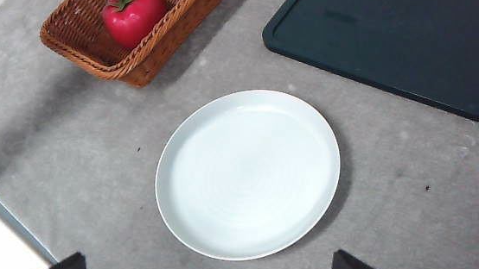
<question>If the gripper pushed the tomato at (134, 9) sideways away from itself, which way would the tomato at (134, 9) slide, left or right, from the camera's view?</question>
<answer>left</answer>
<question>Relative to the tomato at (134, 9), which way, right or left in the camera view, is the gripper's sideways misalignment?</question>
<answer>right</answer>
